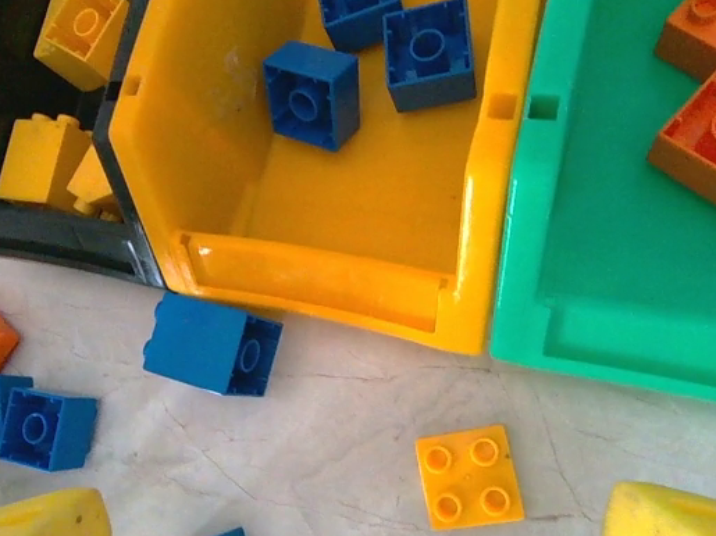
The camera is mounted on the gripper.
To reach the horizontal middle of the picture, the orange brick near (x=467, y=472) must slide left.
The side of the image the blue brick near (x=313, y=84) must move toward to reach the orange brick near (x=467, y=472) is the right.
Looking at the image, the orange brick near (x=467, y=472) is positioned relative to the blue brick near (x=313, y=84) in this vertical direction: down.
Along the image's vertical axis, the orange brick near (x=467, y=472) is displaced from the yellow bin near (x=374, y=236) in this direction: down.
